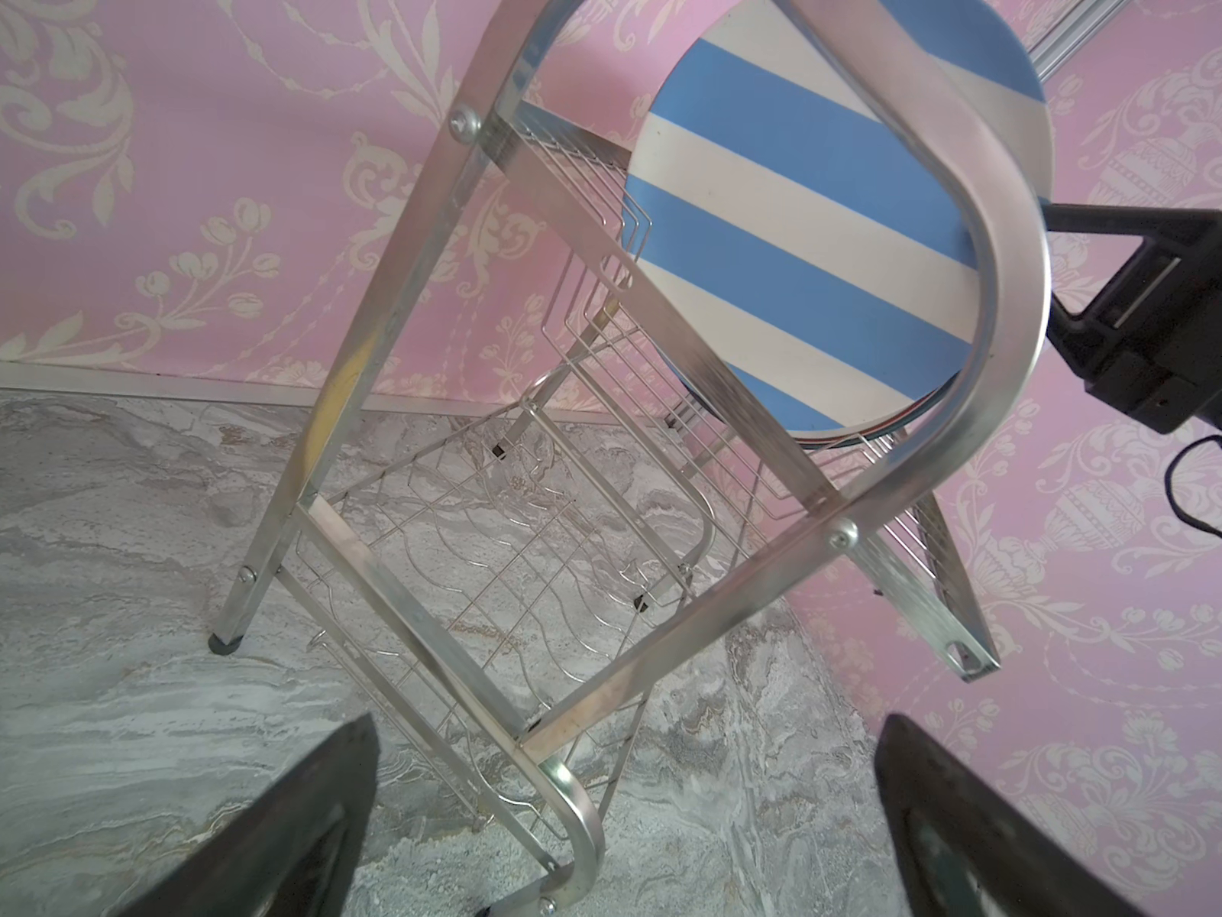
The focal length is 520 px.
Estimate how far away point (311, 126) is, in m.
0.336
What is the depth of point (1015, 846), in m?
0.065
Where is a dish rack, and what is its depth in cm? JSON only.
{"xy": [522, 571], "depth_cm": 51.1}
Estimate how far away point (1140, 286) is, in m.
0.204
